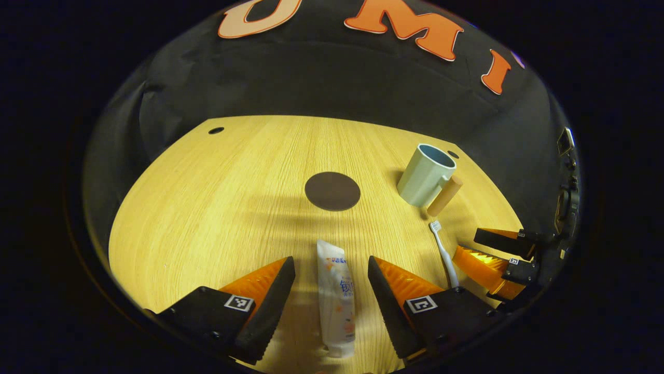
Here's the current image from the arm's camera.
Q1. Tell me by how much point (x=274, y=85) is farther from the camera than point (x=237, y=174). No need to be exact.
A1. Around 15 cm.

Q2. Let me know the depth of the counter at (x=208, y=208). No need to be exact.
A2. Around 18 cm.

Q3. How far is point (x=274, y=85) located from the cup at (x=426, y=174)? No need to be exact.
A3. Around 51 cm.

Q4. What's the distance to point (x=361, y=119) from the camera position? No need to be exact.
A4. Around 53 cm.

